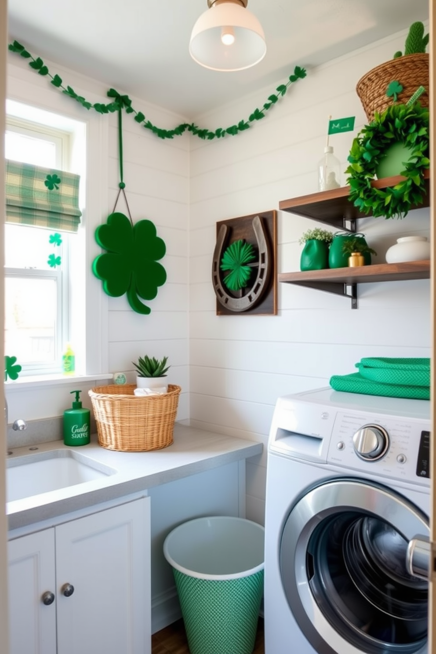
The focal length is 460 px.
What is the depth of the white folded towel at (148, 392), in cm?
197.1
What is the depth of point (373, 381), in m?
1.444
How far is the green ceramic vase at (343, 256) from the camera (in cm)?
160.6
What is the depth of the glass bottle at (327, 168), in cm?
168.3
